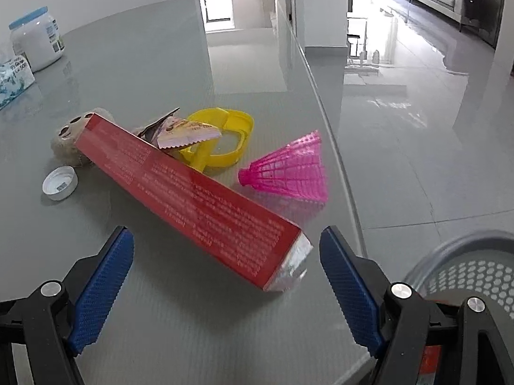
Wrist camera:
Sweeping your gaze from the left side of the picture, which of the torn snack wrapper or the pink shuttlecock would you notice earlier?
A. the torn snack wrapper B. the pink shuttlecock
A
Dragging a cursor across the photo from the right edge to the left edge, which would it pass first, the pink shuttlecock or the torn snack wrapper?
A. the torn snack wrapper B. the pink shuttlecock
B
